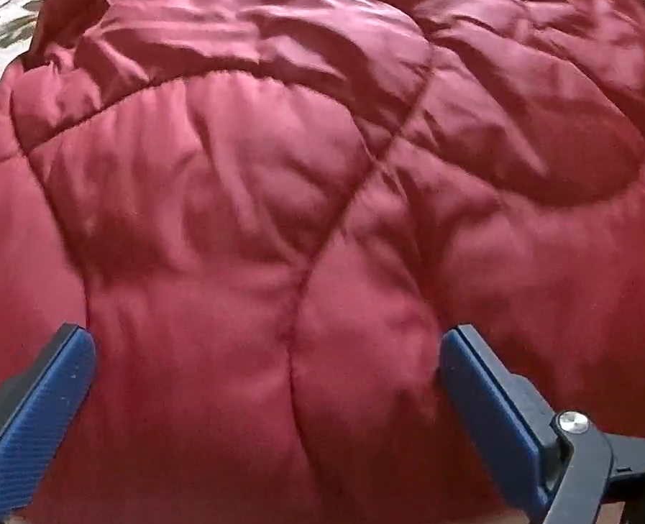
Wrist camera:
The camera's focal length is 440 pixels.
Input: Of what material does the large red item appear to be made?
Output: Padded, quilted fabric.
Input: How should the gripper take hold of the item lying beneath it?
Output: Pinch a raised fold gently.
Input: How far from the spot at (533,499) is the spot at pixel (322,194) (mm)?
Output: 101 mm
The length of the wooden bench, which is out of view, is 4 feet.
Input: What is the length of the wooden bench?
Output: The wooden bench is 4 feet long.
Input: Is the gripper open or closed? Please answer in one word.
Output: Open
